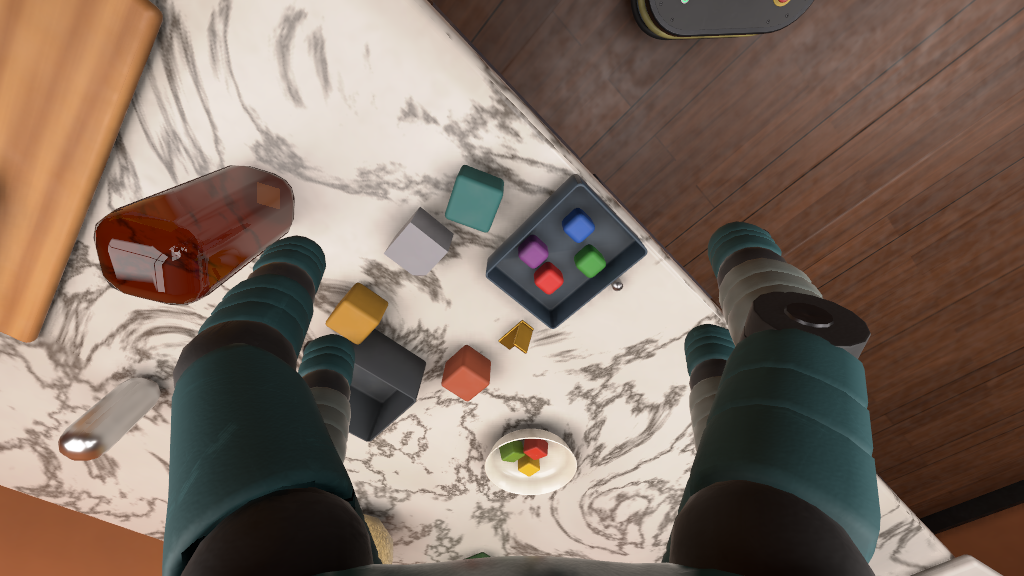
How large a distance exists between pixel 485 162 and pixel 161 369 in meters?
0.692

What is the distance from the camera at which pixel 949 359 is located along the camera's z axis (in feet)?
6.229

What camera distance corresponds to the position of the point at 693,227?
1.544m

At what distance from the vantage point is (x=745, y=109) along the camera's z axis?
52.14 inches

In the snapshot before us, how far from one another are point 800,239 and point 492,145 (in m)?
1.609

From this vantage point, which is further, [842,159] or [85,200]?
[842,159]

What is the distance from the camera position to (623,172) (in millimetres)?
1433

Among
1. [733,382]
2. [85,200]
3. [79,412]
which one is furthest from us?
[79,412]

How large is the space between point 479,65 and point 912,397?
2.788 m

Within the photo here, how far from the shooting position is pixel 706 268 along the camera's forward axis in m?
1.639

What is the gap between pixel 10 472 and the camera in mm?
843

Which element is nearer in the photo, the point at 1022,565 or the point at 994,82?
the point at 994,82

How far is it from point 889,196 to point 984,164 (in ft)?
1.026

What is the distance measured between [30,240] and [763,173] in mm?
1873

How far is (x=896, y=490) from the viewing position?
2.455 meters

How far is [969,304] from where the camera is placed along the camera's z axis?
5.688 feet

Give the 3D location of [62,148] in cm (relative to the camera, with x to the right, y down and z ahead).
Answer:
(-55.5, -17.2, 47.8)

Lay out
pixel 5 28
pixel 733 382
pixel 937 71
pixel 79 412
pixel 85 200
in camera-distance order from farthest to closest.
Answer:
pixel 937 71 > pixel 79 412 > pixel 85 200 > pixel 5 28 > pixel 733 382

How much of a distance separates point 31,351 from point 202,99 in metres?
0.602

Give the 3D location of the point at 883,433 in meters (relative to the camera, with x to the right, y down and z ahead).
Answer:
(2.090, 0.818, 2.177)

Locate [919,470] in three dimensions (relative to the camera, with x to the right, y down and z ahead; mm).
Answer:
(2474, 1108, 2350)

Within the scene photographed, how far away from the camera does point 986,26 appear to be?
120.4 centimetres

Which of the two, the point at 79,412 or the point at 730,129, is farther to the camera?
the point at 730,129
